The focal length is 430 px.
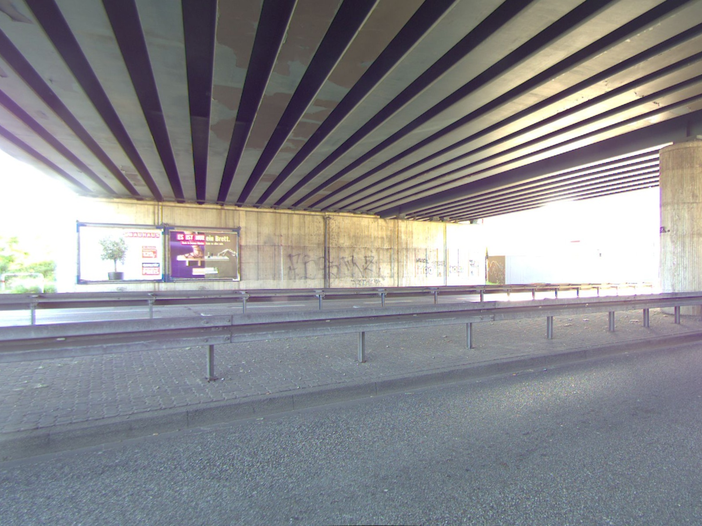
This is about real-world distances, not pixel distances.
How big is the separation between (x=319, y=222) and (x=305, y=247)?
1.83 meters

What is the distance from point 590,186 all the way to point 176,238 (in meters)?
21.7

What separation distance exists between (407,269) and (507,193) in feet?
29.8

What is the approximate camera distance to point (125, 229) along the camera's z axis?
22.7m

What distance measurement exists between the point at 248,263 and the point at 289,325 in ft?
69.2

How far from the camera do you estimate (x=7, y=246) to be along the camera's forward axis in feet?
153

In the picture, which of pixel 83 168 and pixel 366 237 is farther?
pixel 366 237

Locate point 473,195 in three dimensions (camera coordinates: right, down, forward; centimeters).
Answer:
(691, -364, 2390)

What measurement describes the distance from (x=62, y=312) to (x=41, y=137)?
16.9ft

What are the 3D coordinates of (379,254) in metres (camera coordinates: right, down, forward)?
(1.97, -0.54, 29.59)

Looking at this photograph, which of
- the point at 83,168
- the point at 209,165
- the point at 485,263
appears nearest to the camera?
the point at 209,165

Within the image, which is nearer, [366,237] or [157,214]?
[157,214]

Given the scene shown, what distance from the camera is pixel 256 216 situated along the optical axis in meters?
25.7

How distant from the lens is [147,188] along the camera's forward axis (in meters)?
23.8

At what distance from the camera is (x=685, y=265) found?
1162cm

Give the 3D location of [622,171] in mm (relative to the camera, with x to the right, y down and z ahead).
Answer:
(11300, -3673, 17384)

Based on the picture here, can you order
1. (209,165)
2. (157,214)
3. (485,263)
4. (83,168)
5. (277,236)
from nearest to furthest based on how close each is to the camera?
1. (209,165)
2. (83,168)
3. (157,214)
4. (277,236)
5. (485,263)

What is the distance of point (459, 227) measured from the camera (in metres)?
32.9

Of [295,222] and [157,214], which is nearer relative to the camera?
[157,214]

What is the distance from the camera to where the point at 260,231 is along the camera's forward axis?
25888 millimetres

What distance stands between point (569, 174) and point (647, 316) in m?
10.0

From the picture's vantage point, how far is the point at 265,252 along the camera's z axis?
1024 inches

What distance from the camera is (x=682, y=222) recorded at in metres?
11.7
